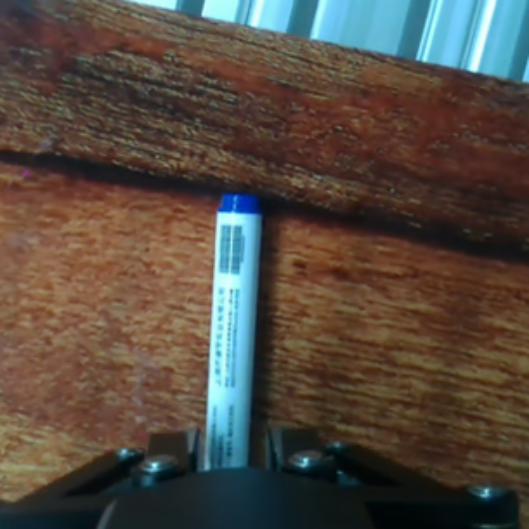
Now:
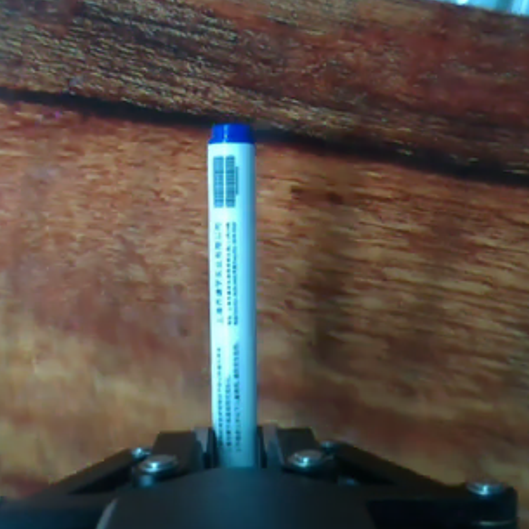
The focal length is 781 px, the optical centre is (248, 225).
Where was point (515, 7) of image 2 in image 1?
[528, 78]
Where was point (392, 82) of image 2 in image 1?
[401, 150]
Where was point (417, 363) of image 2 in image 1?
[429, 458]
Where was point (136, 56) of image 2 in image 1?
[128, 116]
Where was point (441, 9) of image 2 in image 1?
[452, 76]
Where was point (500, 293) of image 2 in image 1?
[519, 382]
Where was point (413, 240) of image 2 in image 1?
[425, 321]
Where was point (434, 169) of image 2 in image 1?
[446, 244]
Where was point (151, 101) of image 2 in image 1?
[143, 164]
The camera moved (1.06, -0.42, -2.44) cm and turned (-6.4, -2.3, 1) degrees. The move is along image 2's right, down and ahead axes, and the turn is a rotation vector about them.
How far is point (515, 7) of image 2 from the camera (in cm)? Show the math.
Same point in image 1: (528, 78)
Lens distortion: small
Corrected for the turn = (528, 78) rotated by (6.4, 2.3, -1) degrees = (569, -23)
Disparity in x = 569 − 515 = 54 px
Pixels from centre = 569 − 248 = 321 px
Depth = (focal length × move right − pixels from centre × move ahead) ÷ disparity = (781 × 1.06 − 321 × (-2.44)) ÷ 54 = (827.86 − (-783.24)) ÷ 54 = 1611.1 ÷ 54 = 29.8 cm
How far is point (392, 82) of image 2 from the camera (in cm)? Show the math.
Same point in image 1: (401, 150)
Lens distortion: small
Corrected for the turn = (401, 150) rotated by (6.4, 2.3, -1) degrees = (435, 57)
Disparity in x = 435 − 392 = 43 px
Pixels from centre = 435 − 248 = 187 px
Depth = (focal length × move right − pixels from centre × move ahead) ÷ disparity = (781 × 1.06 − 187 × (-2.44)) ÷ 43 = (827.86 − (-456.28)) ÷ 43 = 1284.14 ÷ 43 = 29.9 cm
